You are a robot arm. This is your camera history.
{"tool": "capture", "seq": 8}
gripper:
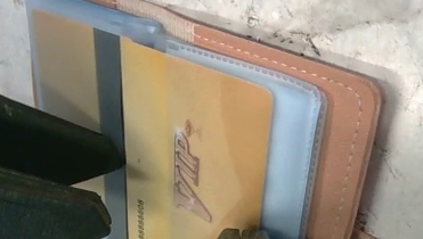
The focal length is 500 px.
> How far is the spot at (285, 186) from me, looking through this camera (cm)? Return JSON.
{"estimate_cm": 13.2}
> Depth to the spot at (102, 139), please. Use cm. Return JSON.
{"estimate_cm": 18.1}
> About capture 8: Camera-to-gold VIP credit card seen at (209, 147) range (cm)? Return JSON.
{"estimate_cm": 15.0}
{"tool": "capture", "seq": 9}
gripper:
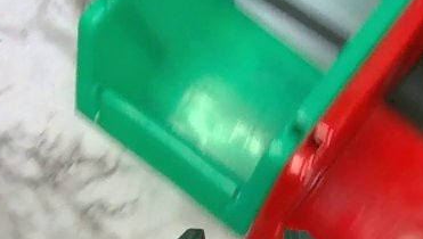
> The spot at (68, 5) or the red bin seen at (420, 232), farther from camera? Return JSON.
{"estimate": "spot at (68, 5)"}
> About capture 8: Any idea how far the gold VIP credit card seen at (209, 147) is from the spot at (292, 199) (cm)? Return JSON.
{"estimate_cm": 3.2}
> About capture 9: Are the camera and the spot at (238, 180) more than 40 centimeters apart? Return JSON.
{"estimate": false}
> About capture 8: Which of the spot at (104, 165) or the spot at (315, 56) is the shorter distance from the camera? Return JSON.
{"estimate": "spot at (315, 56)"}
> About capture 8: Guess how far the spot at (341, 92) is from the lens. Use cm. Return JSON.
{"estimate_cm": 11.5}
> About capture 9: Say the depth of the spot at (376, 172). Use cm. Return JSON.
{"estimate_cm": 27.3}
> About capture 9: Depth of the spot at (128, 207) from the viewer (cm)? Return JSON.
{"estimate_cm": 30.1}
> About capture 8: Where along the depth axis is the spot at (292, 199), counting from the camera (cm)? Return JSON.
{"estimate_cm": 13.1}
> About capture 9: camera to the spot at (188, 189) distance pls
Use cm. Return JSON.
{"estimate_cm": 26.5}
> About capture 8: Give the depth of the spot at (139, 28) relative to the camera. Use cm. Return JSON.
{"estimate_cm": 16.2}
